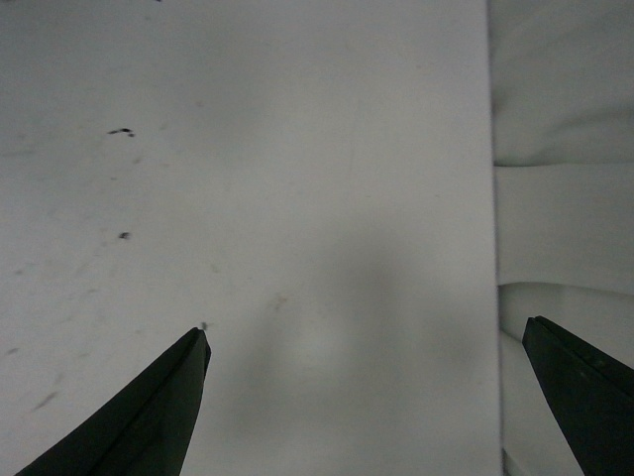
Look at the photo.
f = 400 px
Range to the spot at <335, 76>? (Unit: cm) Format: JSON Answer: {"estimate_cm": 24.0}
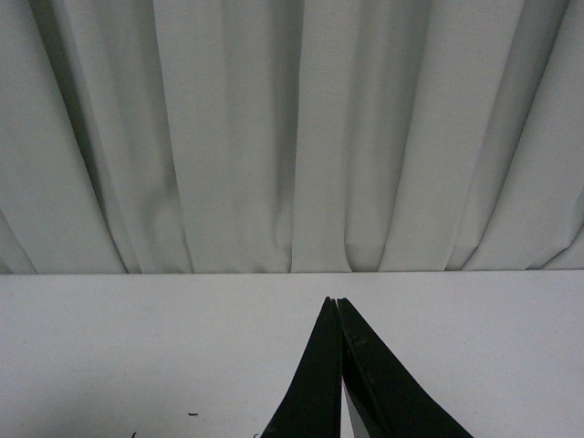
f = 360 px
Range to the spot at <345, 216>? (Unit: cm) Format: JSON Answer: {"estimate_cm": 47.6}
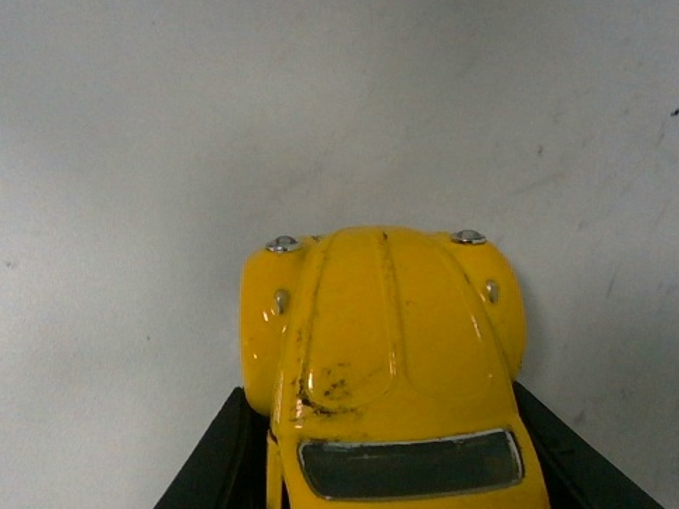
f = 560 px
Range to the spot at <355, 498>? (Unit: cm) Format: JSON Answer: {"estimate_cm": 6.8}
